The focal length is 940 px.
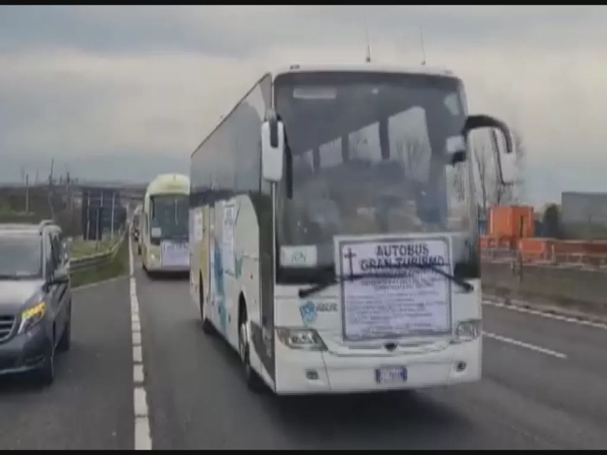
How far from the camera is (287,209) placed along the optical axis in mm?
8711

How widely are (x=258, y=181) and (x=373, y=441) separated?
289cm

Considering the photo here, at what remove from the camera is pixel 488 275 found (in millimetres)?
25094

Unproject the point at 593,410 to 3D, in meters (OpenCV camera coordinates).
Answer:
(2.95, 1.86, 9.55)

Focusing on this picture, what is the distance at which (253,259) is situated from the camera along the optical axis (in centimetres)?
988

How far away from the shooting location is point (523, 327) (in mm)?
17531

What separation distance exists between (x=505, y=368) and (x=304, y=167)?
513 cm

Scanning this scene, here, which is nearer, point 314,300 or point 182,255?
point 314,300

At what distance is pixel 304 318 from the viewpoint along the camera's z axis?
27.9ft

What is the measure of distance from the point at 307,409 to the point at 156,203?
80.0 feet

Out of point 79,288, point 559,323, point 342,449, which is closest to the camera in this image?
point 342,449

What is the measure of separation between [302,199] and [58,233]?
6962 millimetres

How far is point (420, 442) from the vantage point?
8227 millimetres

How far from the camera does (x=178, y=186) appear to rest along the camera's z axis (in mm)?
33531

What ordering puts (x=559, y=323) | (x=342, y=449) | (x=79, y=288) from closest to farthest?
1. (x=342, y=449)
2. (x=559, y=323)
3. (x=79, y=288)

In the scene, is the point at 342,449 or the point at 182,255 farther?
the point at 182,255

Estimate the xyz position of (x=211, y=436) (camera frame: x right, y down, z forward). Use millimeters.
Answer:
(-837, 1898, 8531)

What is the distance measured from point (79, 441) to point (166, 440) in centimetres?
79

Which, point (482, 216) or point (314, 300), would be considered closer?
point (314, 300)

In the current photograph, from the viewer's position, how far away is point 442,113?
29.5 ft

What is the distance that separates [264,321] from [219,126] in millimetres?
5734

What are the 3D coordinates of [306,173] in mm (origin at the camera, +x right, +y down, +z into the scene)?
(25, -504, 8727)

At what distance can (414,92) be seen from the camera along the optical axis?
9.02 meters
